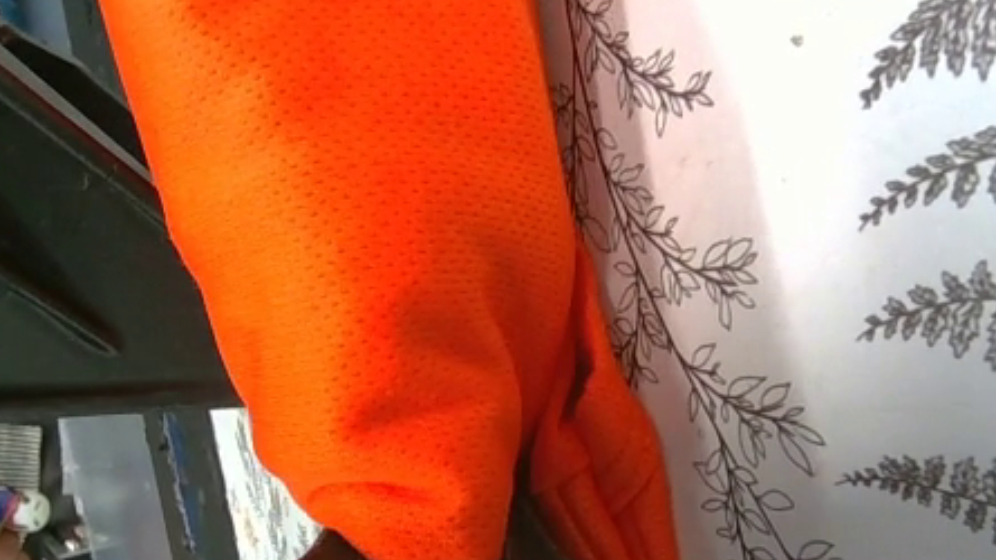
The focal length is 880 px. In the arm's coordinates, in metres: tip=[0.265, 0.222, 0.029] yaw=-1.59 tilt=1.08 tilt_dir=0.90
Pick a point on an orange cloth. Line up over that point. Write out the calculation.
Orange cloth: at (318, 7)
Going straight down, the gripper lands at: (537, 474)
Error right in the image ≈ 0.015 m, ignoring height (the point only appears left of the landing spot because of the viewpoint)
Error up in the image ≈ 0.074 m
Image right, in the arm's axes = (cos(yaw), sin(yaw)) = (cos(-1.59), sin(-1.59)) = (-0.019, -1.000)
Image up, in the arm's axes = (-sin(yaw), cos(yaw)) = (1.000, -0.019)
Move = error right × image right + error up × image up = 0.015 × (-0.019, -1.000) + 0.074 × (1.000, -0.019) = (0.074, -0.016) m
Goal = tip + move = (0.265, 0.222) + (0.074, -0.016) = (0.339, 0.206) m
Distance to move = √(0.074² + (-0.016)²) = 0.076 m
Lined up before moving (within 0.02 m)? 0.076 ≥ 0.02, so no
